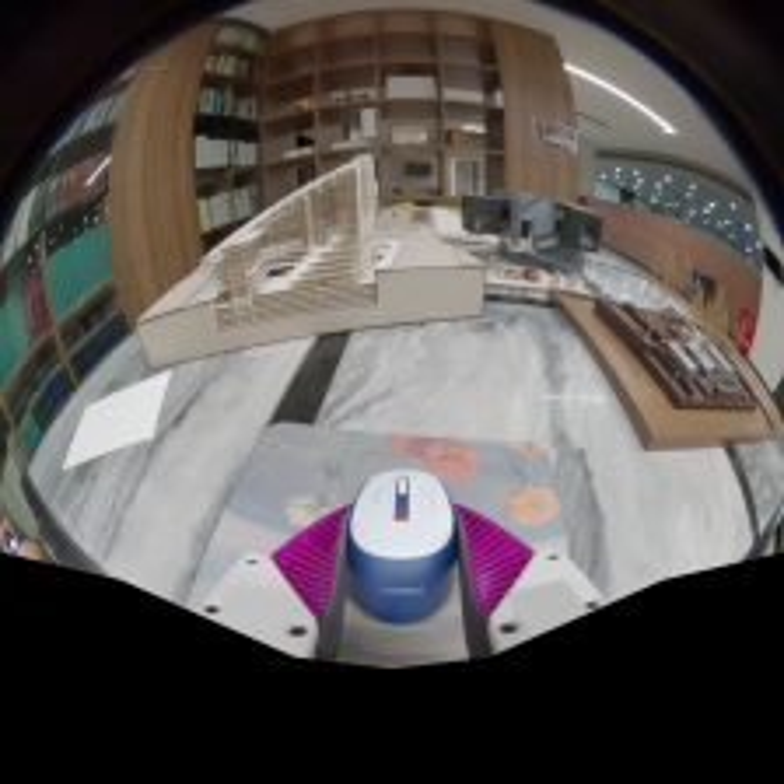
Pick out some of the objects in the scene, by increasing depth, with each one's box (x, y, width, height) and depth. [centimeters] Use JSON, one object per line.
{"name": "floral mouse pad", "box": [189, 424, 375, 182], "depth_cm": 23.8}
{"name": "white architectural model", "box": [203, 154, 175, 175], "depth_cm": 41.2}
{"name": "black computer monitor", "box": [560, 203, 42, 49], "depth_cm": 48.3}
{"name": "black computer monitor", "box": [462, 196, 49, 38], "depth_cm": 61.0}

